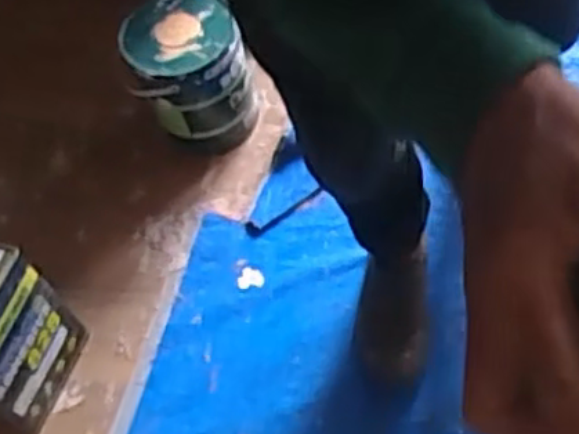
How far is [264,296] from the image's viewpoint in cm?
133.8

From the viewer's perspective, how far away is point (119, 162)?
1.531m

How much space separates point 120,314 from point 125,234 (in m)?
0.150

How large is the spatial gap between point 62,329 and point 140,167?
0.332 metres

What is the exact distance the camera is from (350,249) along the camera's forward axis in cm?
133.5

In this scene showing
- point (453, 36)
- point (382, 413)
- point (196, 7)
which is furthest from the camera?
point (196, 7)

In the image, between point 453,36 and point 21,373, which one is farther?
point 21,373

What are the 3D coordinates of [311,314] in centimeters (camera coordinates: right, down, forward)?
(3.5, 13.9, 130.3)

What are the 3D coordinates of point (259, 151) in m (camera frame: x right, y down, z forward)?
(-0.049, -0.109, 1.470)

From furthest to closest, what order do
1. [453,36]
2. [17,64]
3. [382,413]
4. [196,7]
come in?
[17,64] → [196,7] → [382,413] → [453,36]

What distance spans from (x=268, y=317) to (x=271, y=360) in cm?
6.5

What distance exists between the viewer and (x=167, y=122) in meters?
1.406

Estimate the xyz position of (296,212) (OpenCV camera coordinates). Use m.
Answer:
(0.013, -0.009, 1.398)

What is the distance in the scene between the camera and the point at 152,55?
1.312m

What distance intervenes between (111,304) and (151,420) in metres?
0.215

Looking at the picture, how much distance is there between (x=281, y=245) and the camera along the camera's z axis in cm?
137.7

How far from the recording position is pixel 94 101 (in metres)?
1.547

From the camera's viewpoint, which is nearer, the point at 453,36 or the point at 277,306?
the point at 453,36

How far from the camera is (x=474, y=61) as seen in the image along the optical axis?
32.9 centimetres

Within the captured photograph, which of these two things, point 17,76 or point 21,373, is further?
point 17,76

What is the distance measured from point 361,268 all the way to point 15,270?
1.515ft

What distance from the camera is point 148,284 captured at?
55.33 inches

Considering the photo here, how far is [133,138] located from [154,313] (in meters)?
0.331
